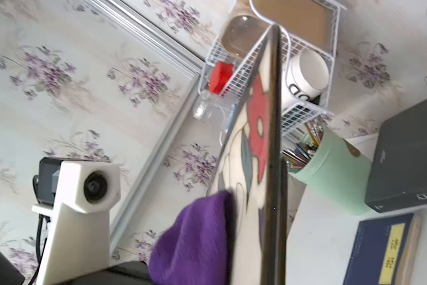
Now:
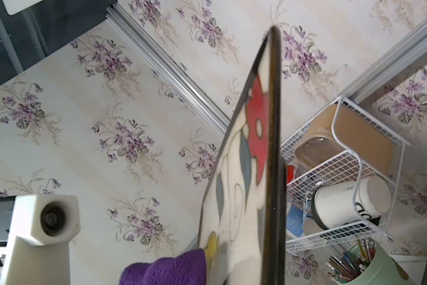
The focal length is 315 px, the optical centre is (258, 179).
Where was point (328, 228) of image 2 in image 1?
hidden
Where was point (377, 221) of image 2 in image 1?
[317, 100]
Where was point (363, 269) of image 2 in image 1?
[312, 154]
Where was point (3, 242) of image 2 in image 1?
moved
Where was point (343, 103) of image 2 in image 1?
out of view
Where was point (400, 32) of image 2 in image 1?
out of view
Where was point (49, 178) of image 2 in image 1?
out of view
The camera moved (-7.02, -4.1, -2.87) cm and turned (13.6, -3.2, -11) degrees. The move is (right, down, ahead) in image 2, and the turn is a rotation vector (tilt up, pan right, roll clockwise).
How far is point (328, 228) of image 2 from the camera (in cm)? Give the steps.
In image 1: hidden, so can't triangulate
Estimated depth ≈ 57.7 cm
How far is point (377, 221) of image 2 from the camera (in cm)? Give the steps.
In image 1: (317, 100)
Lens distortion: small, but non-square pixels can throw off triangulation
Estimated depth ≈ 53.1 cm
